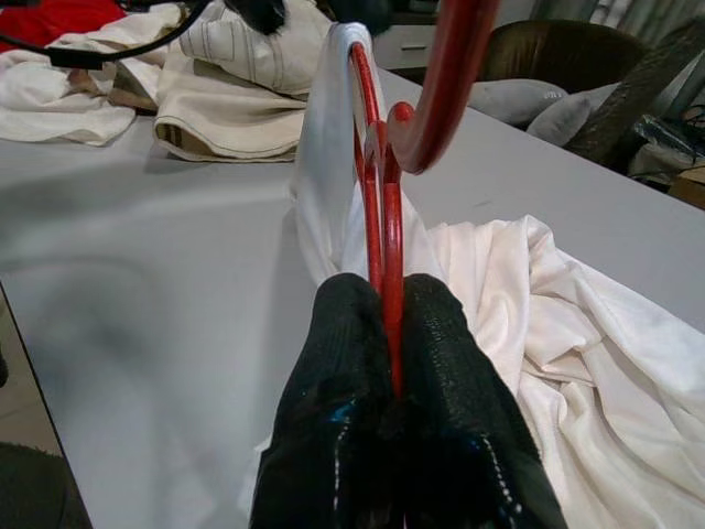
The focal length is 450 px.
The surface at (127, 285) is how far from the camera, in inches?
approximately 12.8 in
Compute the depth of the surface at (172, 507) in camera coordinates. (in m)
approximately 0.212 m
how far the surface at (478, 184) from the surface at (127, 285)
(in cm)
approximately 40.7 cm
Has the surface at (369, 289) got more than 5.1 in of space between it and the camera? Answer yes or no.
no
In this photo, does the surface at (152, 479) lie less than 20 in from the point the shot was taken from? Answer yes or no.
yes
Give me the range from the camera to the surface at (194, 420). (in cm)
approximately 24.8 cm
